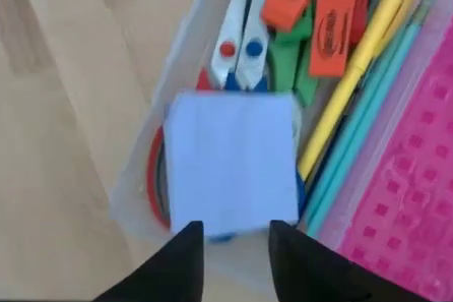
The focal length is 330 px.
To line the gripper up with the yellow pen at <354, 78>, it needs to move 80 millimetres right.
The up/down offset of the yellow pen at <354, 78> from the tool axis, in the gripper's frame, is 41 millimetres up.
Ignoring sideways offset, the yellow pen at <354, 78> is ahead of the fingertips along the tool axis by 109 millimetres.
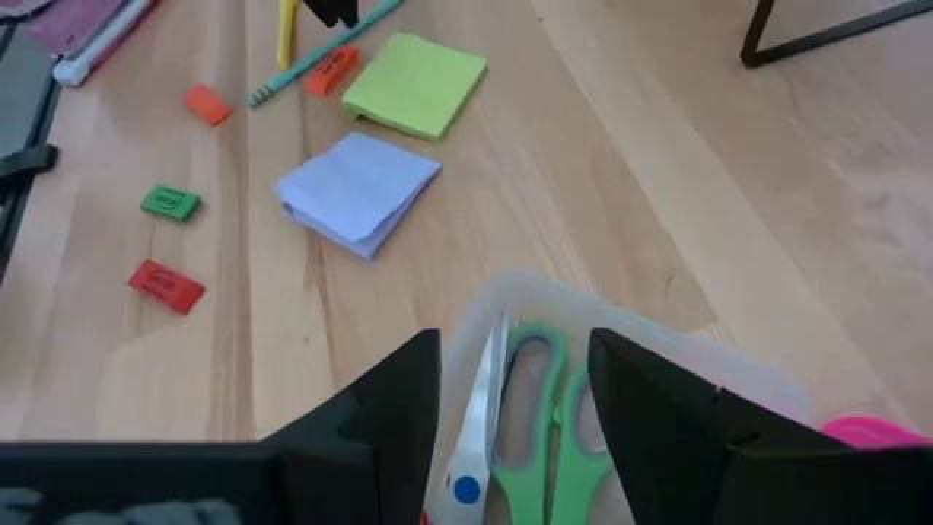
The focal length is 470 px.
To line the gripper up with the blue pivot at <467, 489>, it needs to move 11 millimetres left.
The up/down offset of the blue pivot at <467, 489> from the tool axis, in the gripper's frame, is 97 millimetres down.
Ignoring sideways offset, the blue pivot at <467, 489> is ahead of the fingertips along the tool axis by 52 millimetres.
